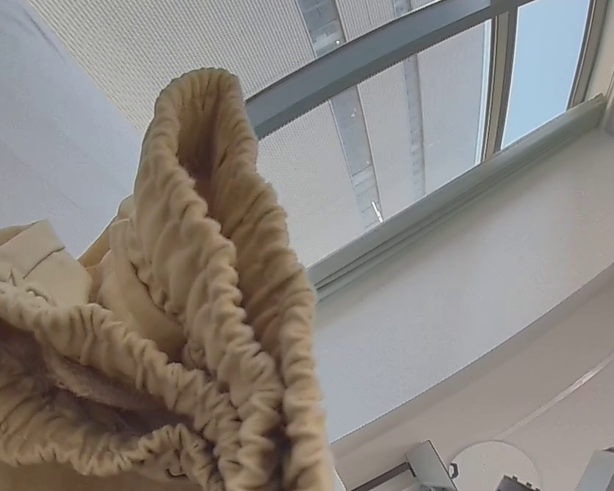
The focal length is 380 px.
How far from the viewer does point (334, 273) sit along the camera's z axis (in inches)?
78.55

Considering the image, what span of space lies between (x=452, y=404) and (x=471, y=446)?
31.7 cm

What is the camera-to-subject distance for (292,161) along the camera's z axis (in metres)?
1.61

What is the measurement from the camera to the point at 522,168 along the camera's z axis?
215.6 cm

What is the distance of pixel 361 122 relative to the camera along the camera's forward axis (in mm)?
1642

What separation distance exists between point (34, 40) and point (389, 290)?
6.096 feet

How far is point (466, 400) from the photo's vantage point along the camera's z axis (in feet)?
7.56

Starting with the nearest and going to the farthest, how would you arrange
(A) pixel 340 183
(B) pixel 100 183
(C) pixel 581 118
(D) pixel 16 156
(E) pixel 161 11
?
(D) pixel 16 156 → (B) pixel 100 183 → (E) pixel 161 11 → (A) pixel 340 183 → (C) pixel 581 118

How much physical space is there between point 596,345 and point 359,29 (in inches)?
99.39

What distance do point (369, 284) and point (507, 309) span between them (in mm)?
750

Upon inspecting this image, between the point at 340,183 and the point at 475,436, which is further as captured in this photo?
the point at 475,436

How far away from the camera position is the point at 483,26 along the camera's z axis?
1.62 metres

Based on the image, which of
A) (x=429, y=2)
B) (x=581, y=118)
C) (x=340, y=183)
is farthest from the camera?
(x=581, y=118)

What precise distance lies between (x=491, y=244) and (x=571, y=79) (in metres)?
1.31

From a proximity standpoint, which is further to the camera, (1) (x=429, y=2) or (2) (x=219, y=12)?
(1) (x=429, y=2)

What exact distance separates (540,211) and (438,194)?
0.64m

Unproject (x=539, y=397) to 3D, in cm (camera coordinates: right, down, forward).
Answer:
(158.9, 96.0, 225.2)

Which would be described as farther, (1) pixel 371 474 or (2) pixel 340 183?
(1) pixel 371 474

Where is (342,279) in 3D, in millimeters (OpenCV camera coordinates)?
(191, 178, 2045)

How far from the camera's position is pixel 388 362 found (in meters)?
1.90

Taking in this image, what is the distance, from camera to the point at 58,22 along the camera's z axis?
2.822 ft

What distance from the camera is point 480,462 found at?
216.5cm

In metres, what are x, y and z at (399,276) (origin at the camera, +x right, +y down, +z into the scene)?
(0.502, 0.161, 2.067)
